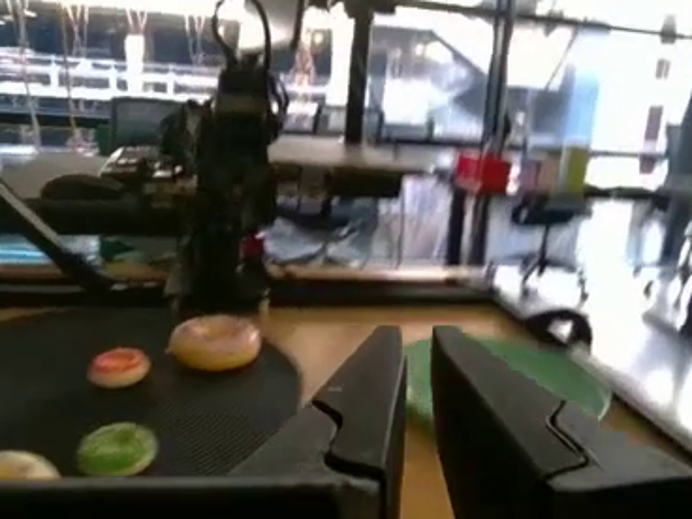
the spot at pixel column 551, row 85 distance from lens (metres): 3.60
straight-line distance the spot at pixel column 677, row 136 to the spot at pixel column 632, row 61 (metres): 0.59
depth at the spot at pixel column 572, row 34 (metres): 3.55
